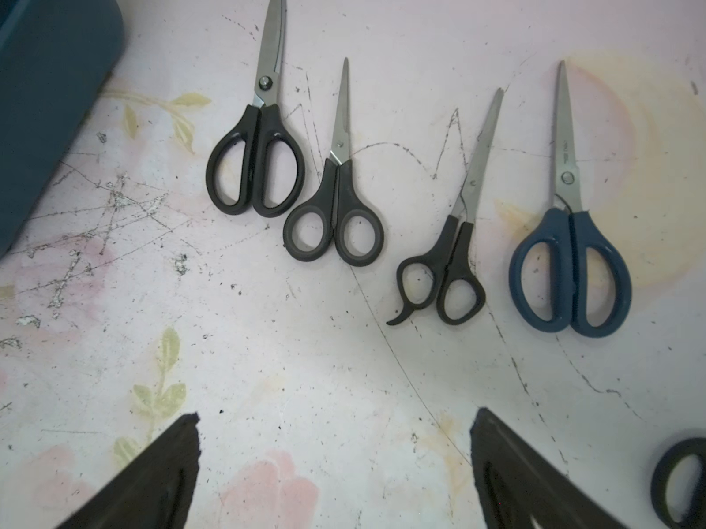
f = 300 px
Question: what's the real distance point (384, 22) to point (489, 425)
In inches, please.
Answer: 9.7 inches

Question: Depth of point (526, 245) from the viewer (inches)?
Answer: 7.4 inches

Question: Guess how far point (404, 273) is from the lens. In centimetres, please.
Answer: 19.4 centimetres

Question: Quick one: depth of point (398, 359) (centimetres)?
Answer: 18.7 centimetres

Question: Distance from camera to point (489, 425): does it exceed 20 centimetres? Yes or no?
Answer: no

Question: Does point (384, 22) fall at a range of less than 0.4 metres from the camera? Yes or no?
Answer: yes

